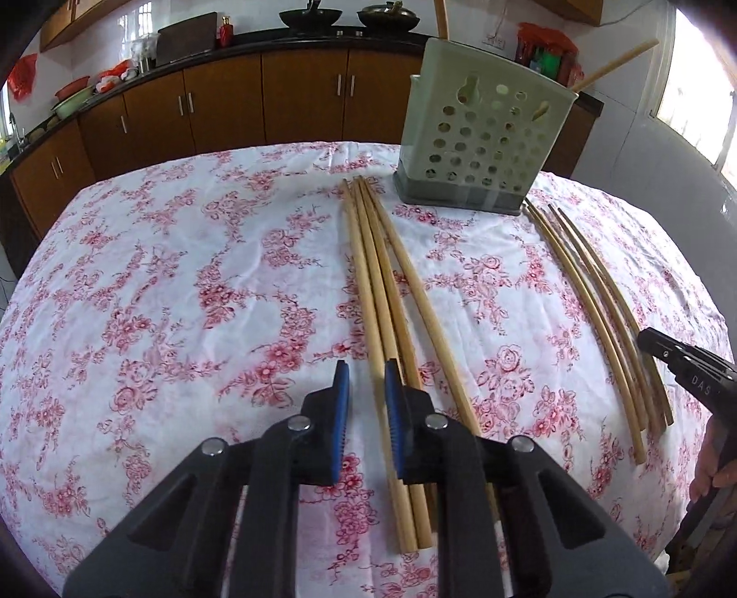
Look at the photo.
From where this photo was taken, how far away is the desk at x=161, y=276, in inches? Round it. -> about 6 inches
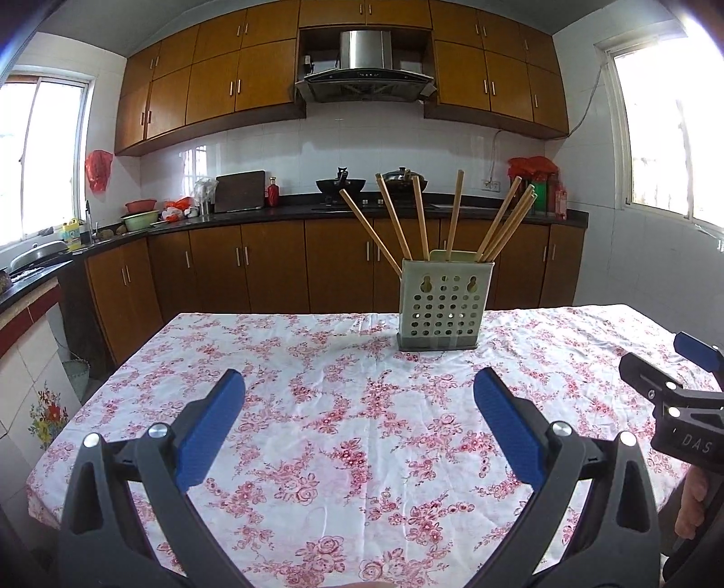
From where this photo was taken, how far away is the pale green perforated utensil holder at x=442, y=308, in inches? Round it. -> about 15 inches
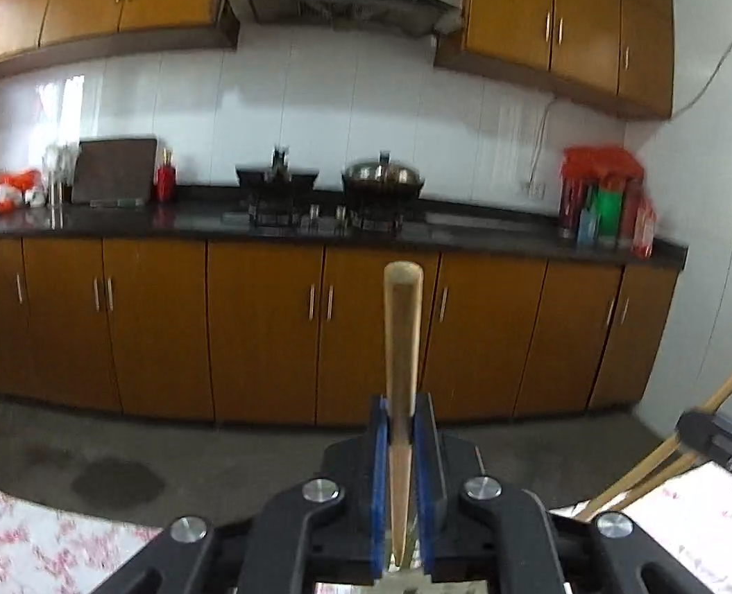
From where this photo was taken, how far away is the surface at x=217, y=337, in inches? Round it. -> about 54 inches
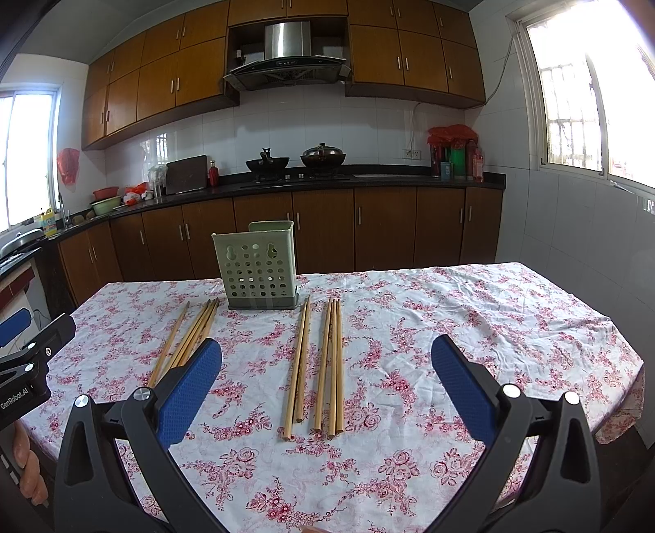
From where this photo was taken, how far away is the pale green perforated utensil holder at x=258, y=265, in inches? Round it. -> about 16 inches
